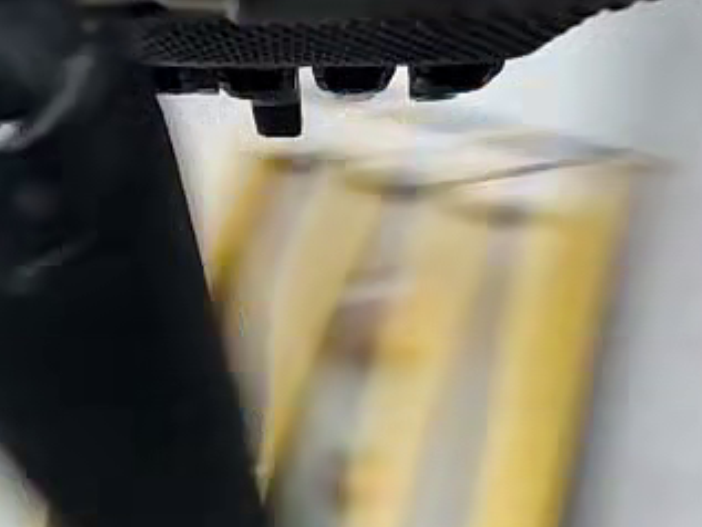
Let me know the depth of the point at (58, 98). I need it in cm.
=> Approximately 15.5 centimeters
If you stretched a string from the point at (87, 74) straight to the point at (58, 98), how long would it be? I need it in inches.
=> Approximately 0.4 inches
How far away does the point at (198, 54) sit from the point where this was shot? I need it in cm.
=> Approximately 11.1 centimeters
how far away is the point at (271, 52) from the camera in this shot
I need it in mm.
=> Approximately 98 millimeters
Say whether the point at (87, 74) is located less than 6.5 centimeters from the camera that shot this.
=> No
